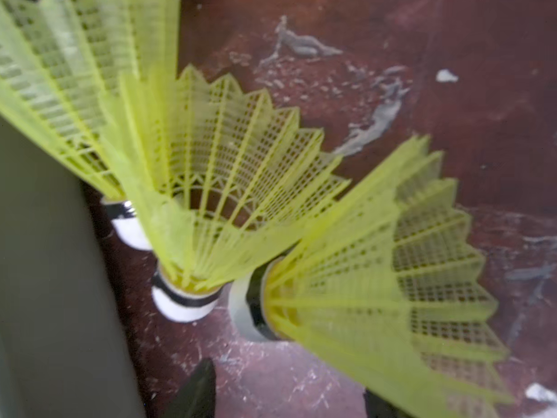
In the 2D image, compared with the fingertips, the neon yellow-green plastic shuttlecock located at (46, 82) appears higher.
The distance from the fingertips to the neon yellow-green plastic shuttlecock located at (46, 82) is 0.10 metres.
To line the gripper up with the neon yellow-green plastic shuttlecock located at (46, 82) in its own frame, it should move 0.07 metres left and 0.08 metres up.
